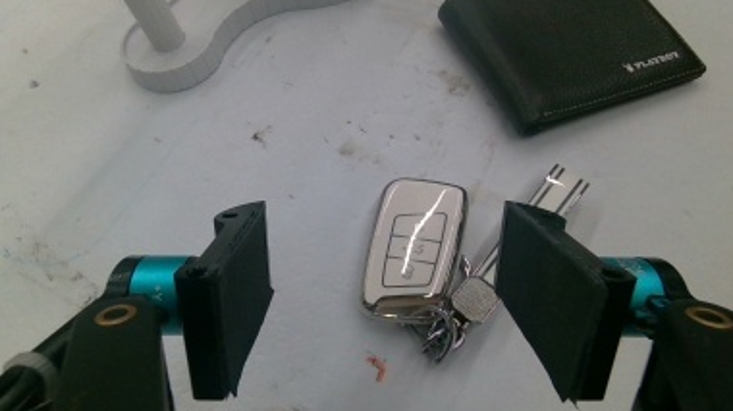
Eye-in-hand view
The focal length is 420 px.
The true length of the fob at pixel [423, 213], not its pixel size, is 6 centimeters.
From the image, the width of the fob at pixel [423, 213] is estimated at 4 centimeters.
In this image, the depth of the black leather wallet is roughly 22 centimeters.
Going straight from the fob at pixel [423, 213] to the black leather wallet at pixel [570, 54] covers 12 centimeters.
